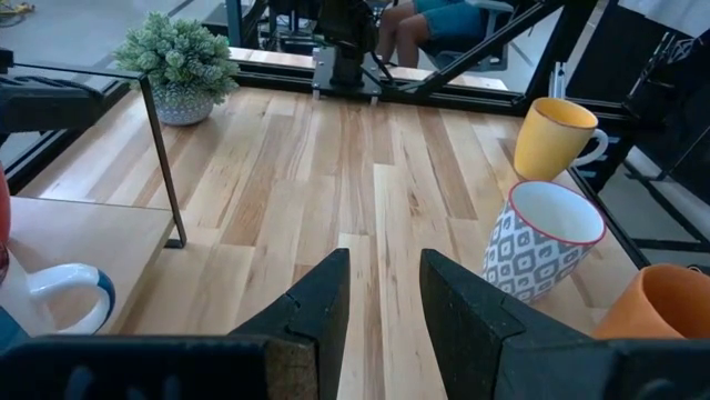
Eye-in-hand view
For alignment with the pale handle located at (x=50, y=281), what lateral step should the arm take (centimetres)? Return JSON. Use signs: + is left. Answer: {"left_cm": 17.0}
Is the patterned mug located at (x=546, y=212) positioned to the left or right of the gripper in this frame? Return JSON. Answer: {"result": "right"}
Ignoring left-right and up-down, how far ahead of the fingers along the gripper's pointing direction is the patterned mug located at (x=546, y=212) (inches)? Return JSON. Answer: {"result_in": 9.3}
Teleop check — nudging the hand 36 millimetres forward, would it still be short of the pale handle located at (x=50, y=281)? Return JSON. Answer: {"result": true}
